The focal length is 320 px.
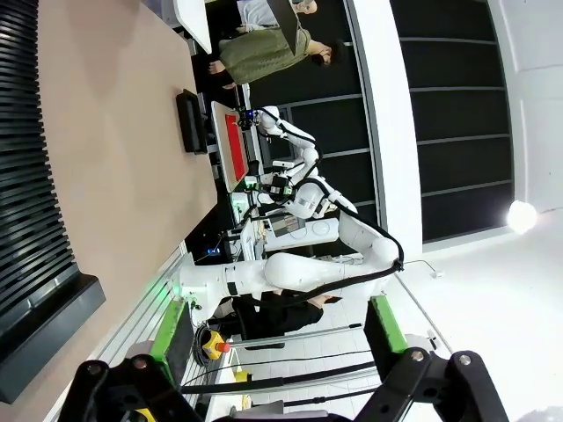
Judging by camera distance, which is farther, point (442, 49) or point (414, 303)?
point (442, 49)

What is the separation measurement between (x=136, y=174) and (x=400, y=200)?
15.598 ft

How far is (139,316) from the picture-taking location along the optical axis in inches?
27.68

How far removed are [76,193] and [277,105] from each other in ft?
15.341

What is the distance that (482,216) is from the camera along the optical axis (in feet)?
16.664

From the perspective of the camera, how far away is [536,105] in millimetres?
3781

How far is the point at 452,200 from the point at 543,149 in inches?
75.89

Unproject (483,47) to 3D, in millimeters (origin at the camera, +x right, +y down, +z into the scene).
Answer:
(3539, -2939, 4221)

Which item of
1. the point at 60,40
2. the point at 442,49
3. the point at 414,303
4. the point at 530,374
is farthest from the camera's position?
the point at 442,49

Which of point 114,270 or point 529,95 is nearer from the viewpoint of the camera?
point 114,270

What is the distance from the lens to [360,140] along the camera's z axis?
4843 millimetres

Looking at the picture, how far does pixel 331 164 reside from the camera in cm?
496.0

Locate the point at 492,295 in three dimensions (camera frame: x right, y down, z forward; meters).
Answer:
(2.849, 1.080, 3.553)

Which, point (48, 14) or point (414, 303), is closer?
point (48, 14)

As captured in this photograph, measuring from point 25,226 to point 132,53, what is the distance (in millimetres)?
464

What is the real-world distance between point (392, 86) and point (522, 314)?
3.667m

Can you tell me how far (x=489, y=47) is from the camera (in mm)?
4214

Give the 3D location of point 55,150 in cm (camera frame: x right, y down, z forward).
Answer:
(-26.8, -7.7, 30.7)

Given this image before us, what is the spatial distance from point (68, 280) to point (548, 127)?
18.994ft

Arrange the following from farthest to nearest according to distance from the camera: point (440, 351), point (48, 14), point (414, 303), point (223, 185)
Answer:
point (414, 303) > point (440, 351) > point (223, 185) > point (48, 14)

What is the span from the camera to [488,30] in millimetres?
4111

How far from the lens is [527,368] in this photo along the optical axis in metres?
2.295

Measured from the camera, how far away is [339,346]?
3.548 meters
